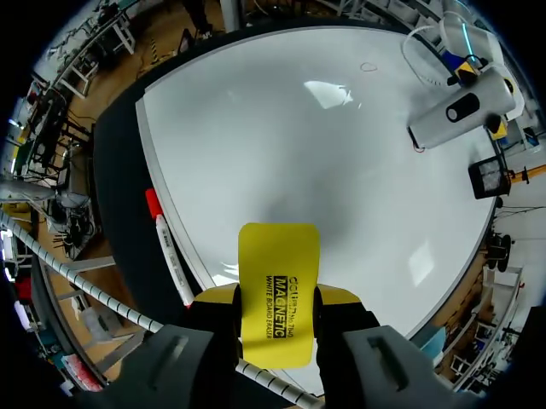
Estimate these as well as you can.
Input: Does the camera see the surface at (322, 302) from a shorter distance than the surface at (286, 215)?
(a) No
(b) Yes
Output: (b) Yes
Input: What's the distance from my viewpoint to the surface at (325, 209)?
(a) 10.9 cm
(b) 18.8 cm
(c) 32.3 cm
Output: (b) 18.8 cm
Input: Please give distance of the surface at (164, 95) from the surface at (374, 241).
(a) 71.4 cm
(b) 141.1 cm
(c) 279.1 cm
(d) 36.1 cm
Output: (d) 36.1 cm
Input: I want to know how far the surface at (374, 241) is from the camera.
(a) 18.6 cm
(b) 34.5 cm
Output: (a) 18.6 cm
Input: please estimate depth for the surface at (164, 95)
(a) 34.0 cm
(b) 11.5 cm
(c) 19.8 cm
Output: (c) 19.8 cm
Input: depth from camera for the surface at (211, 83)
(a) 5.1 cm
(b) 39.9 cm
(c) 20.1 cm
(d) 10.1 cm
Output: (c) 20.1 cm
